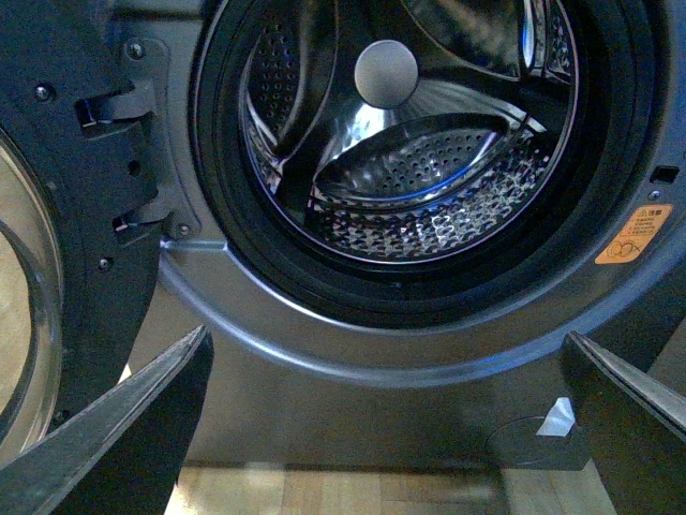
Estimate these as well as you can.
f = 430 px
Which is the more faraway one, the drum located at (418, 182) or point (101, 133)? Reply in plain English.
Of the drum located at (418, 182) and point (101, 133), the camera is farther from the drum located at (418, 182).
Which is the more faraway one, the open door located at (64, 215) or point (152, 447)? Reply in plain English.
Of the open door located at (64, 215) and point (152, 447), the camera is farther from the open door located at (64, 215).
Which is the more faraway one, point (402, 33) or point (347, 387)? Reply in plain English.
Of point (402, 33) and point (347, 387), the camera is farther from point (402, 33).
Which is the more faraway one, point (493, 185) or point (48, 210)? Reply in plain English.
Of point (493, 185) and point (48, 210), the camera is farther from point (493, 185).
For this image, is point (495, 303) less than 61 cm away from the camera? Yes or no?
Yes.
